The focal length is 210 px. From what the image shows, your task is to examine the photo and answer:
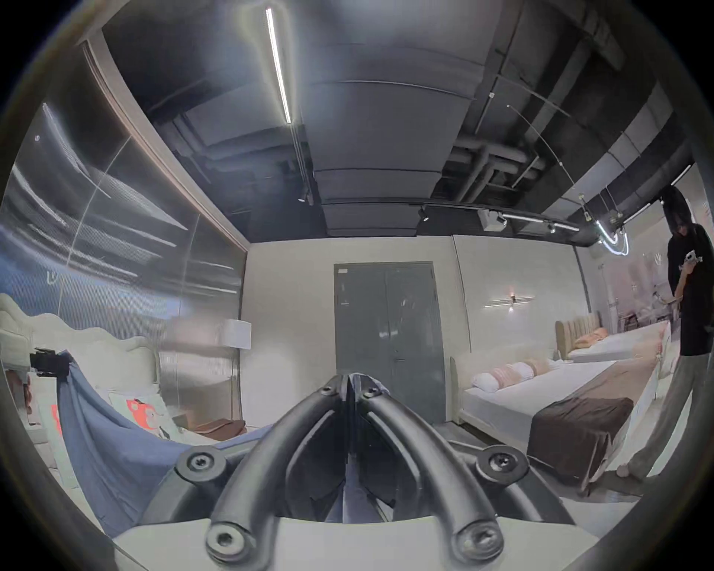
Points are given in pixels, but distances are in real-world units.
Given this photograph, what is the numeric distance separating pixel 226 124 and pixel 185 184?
0.721m

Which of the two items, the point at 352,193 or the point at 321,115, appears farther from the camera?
the point at 352,193

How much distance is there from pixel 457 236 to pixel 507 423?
277.0 centimetres

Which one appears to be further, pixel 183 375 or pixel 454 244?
pixel 454 244

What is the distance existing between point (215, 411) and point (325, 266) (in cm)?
238.5

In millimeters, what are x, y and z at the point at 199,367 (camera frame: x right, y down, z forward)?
(-1640, 837, 1700)

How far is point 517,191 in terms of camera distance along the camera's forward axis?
303.0 centimetres

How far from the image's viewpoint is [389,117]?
1291mm

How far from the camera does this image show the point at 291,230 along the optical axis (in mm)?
3164

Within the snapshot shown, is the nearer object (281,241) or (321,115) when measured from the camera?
(321,115)

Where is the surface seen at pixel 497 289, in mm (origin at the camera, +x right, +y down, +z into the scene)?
(2221, 36, 2888)

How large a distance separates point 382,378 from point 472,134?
3555 millimetres

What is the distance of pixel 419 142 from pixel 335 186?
98.2 centimetres

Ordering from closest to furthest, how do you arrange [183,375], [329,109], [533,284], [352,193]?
[329,109] < [183,375] < [352,193] < [533,284]

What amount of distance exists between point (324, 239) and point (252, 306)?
4.777 feet

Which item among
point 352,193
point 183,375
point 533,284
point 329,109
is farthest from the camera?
point 533,284

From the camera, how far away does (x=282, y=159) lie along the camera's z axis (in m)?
2.435

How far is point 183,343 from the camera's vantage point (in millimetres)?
1522

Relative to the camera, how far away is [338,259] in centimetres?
302.1

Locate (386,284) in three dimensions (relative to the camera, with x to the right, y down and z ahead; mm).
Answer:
(405, -30, 2922)

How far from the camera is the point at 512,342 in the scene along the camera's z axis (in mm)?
2632

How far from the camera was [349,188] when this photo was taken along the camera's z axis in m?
2.157

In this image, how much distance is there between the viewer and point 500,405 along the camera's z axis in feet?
4.777
